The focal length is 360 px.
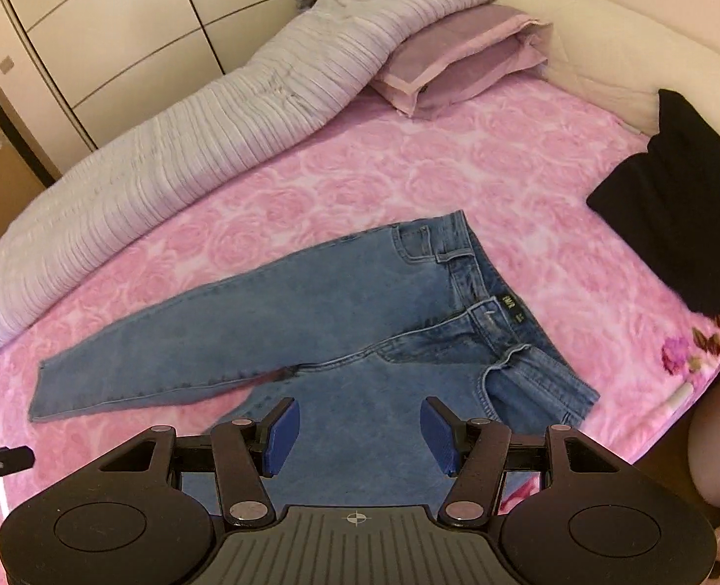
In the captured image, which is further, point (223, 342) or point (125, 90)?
point (125, 90)

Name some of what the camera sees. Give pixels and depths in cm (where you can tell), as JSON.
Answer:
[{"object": "black garment", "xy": [676, 208]}, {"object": "mauve pillow", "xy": [460, 60], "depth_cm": 70.0}]

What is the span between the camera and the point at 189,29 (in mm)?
1406

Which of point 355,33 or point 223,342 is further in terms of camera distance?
point 355,33

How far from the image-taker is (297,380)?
42.5 cm

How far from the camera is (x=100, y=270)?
0.703 meters

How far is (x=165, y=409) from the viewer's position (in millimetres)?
467

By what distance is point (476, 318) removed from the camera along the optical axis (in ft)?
1.373

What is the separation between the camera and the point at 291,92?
739 mm

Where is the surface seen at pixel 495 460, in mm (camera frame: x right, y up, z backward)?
(30, -36, -71)

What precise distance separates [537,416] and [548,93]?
31.00 inches

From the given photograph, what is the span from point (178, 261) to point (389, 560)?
0.711 meters

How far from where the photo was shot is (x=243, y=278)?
0.581 metres

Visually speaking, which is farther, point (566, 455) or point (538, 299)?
point (538, 299)

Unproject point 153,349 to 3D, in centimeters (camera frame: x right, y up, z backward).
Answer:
(-34.5, -9.0, -53.7)

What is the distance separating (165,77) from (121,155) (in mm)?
1110

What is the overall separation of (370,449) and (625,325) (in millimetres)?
353

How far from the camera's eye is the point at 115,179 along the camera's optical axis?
2.431ft
